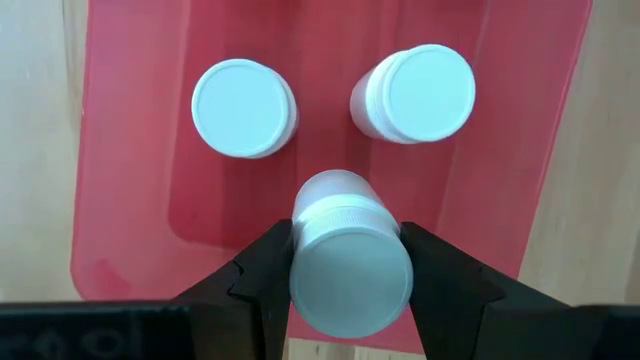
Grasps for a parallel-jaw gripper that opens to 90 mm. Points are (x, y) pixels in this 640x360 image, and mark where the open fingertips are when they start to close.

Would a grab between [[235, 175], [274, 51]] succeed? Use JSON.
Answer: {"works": true}

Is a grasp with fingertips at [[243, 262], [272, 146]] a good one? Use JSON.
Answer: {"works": false, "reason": "finger_hits_object"}

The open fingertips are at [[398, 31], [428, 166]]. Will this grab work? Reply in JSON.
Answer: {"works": true}

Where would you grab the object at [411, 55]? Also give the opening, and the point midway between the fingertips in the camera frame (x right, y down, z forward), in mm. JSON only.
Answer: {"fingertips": [[379, 40], [423, 163]], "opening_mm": 61, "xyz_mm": [37, -37, 152]}

